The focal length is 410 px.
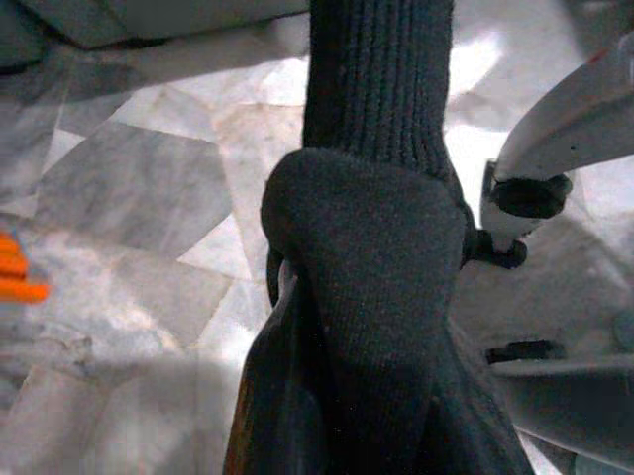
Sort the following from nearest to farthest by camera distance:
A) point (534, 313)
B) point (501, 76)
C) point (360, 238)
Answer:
point (360, 238), point (534, 313), point (501, 76)

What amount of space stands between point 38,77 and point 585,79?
126.0cm

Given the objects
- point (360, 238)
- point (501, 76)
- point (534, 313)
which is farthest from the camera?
point (501, 76)

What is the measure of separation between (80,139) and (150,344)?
556 millimetres

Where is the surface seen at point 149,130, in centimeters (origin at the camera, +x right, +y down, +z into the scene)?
(-41.4, -26.3, 97.1)

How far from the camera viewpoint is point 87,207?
3.077ft

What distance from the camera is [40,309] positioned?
2.907ft

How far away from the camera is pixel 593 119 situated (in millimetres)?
322

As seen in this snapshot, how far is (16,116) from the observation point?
3.429 feet

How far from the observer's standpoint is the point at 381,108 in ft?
0.22

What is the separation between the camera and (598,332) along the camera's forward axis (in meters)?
0.69

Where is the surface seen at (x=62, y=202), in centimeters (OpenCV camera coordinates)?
(-61.3, -8.5, 95.3)

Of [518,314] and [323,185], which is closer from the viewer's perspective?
[323,185]

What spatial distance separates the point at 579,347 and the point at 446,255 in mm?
778

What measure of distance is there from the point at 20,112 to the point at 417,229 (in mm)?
1312

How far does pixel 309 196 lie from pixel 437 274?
0.077ft

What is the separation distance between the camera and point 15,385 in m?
0.85

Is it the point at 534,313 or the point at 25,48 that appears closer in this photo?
the point at 534,313

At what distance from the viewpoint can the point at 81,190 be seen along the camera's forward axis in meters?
0.95

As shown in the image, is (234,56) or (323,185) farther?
(234,56)

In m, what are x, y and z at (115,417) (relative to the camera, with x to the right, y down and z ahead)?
(-0.407, 0.359, 0.796)

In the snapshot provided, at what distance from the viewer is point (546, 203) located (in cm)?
45.0

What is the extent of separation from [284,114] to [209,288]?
1.418ft
